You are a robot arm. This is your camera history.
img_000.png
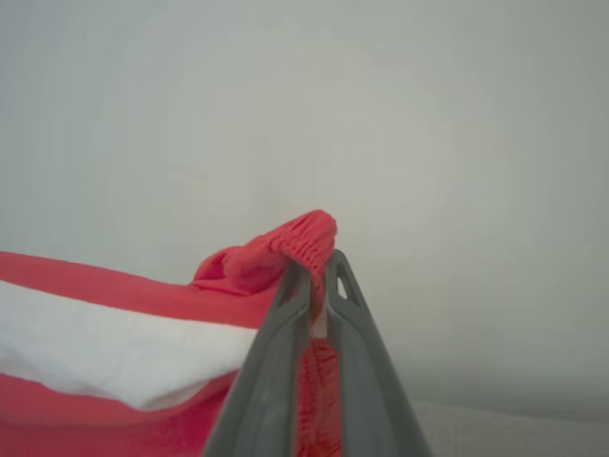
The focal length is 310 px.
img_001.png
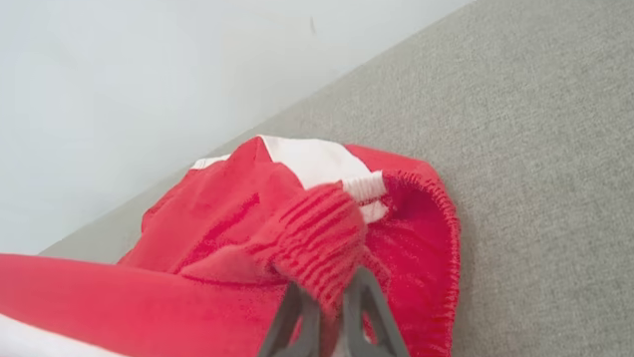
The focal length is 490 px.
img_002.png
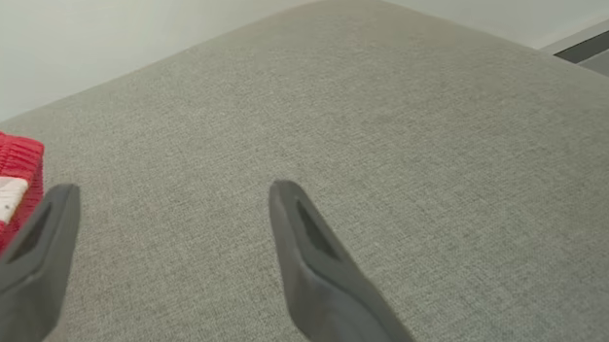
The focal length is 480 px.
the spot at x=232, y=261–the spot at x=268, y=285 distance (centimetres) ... 2.1
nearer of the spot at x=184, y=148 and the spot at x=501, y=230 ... spot at x=501, y=230
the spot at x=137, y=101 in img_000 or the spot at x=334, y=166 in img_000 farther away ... spot at x=137, y=101 in img_000
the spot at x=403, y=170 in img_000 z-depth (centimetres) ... 37.0
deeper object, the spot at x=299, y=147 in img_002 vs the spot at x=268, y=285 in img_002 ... spot at x=299, y=147 in img_002
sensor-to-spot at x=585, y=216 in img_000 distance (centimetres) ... 30.3
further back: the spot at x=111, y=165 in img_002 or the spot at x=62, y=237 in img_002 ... spot at x=111, y=165 in img_002
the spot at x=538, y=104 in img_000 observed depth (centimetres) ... 29.0
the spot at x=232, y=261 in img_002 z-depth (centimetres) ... 20.8
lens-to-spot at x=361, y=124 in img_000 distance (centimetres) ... 37.1
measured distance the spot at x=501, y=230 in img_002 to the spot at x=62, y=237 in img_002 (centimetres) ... 17.7
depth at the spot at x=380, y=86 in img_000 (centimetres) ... 34.7
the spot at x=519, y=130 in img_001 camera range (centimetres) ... 24.3
